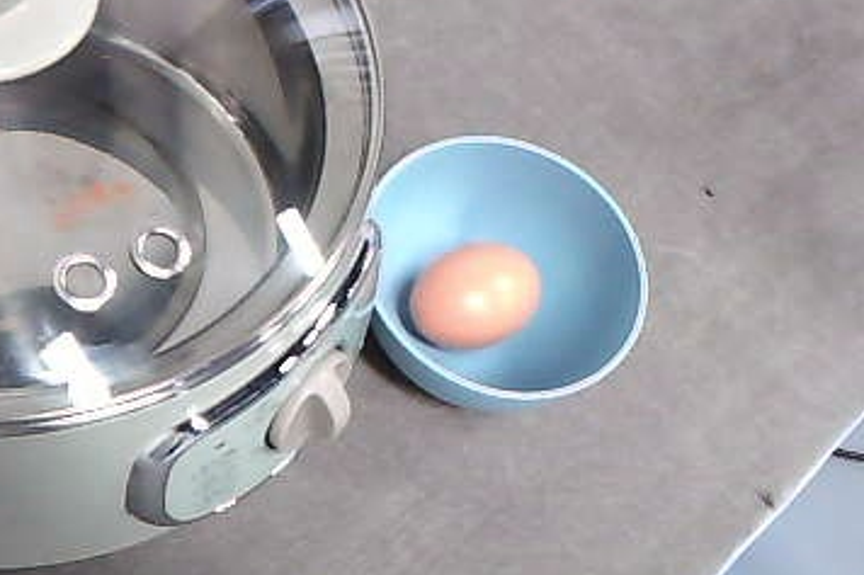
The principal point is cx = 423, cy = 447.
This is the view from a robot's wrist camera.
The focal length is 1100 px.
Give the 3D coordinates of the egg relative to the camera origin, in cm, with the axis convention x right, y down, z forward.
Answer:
2.3, -6.3, 45.0
